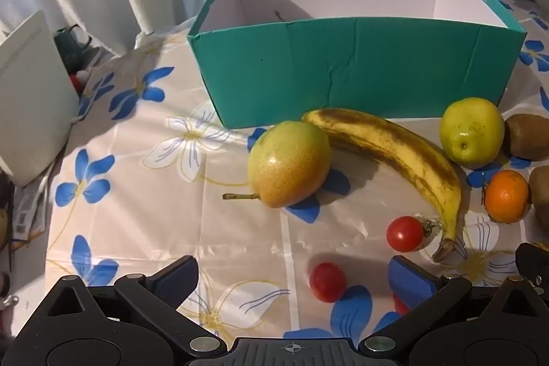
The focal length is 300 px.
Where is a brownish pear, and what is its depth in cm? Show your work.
Location: (288, 164)
Edges: (264, 203), (311, 124)
Apparent size = √((311 - 264)² + (203 - 124)²) = 92 px
True size ≈ 6.5 cm
Distance = focal length × true size / apparent size = 300 × 6.5 / 92 = 21.2 cm
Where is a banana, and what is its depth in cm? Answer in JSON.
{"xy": [403, 158], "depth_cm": 21.5}
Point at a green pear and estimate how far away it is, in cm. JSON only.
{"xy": [471, 132], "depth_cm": 19.0}
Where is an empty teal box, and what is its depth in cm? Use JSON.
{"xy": [354, 67], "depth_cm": 21.8}
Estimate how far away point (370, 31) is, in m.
0.188
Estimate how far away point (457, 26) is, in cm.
17.4
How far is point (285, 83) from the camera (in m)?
0.234
